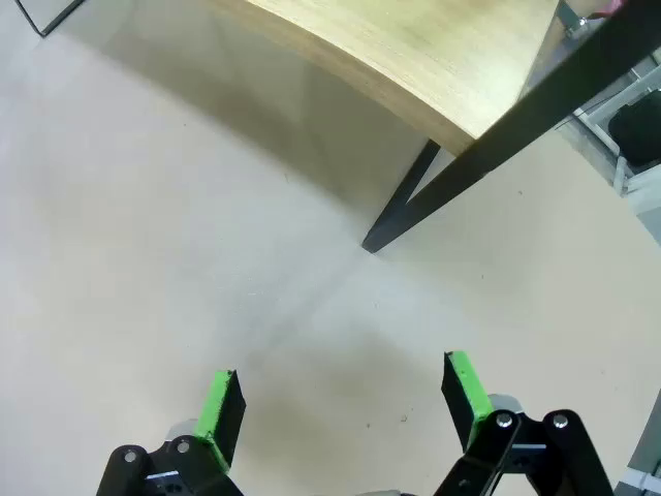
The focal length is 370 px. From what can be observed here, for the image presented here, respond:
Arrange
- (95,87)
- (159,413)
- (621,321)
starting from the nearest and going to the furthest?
(159,413)
(95,87)
(621,321)

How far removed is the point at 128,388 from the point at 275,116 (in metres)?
0.23

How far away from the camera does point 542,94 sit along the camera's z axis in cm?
7.5

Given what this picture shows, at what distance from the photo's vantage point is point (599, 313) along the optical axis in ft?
0.93

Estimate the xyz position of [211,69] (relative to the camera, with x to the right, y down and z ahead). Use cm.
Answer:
(-9.9, -15.4, 27.1)

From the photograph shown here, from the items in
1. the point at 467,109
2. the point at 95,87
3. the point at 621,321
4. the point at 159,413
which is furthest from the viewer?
the point at 621,321

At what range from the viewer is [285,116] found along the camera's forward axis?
0.27 meters

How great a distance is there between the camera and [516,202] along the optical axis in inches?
11.30

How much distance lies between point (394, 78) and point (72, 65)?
0.33 m

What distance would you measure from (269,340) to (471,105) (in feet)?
0.64

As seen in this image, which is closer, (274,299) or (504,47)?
(504,47)

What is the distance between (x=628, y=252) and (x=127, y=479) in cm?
43.2

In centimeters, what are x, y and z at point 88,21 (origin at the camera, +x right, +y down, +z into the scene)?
(-24.7, -23.8, 26.5)

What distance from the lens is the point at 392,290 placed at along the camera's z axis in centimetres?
26.1

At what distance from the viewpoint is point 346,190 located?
0.880 ft

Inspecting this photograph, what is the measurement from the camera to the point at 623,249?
0.982 feet

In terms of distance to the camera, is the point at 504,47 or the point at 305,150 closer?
the point at 504,47

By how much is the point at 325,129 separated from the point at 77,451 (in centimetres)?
31.8

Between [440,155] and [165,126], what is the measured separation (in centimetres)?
21.9

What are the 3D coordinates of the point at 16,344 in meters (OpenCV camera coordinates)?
(-0.254, 0.072, 0.215)

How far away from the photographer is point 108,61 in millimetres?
261

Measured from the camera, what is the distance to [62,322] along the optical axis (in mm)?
225

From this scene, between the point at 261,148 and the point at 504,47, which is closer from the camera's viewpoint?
the point at 504,47
